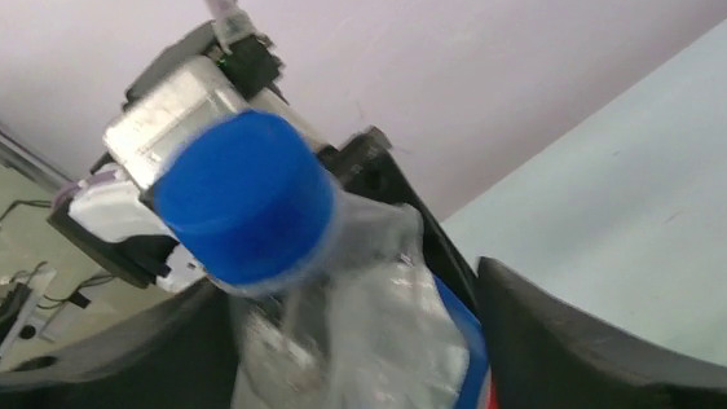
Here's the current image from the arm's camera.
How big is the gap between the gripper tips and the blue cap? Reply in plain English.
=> 6.6 cm in a straight line.
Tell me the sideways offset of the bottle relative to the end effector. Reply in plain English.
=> My estimate is 0.1 cm right.
